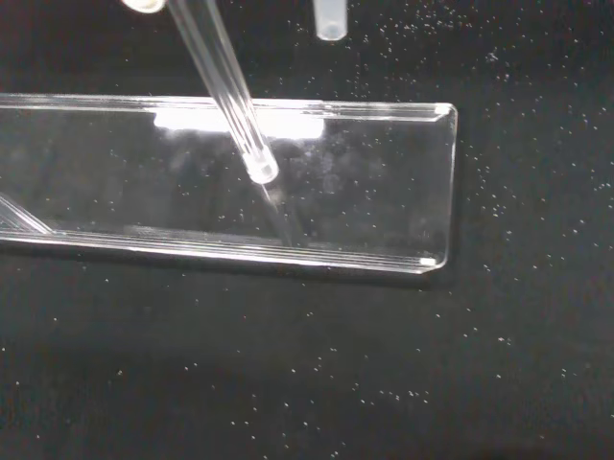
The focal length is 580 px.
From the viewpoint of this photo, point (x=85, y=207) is 32.8 centimetres away.
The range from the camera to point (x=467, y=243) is 28.5 centimetres.
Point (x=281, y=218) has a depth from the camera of 30.6 centimetres.
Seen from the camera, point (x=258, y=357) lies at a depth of 27.7 centimetres.
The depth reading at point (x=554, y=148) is 30.0 centimetres.
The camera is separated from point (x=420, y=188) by 30.0 centimetres.
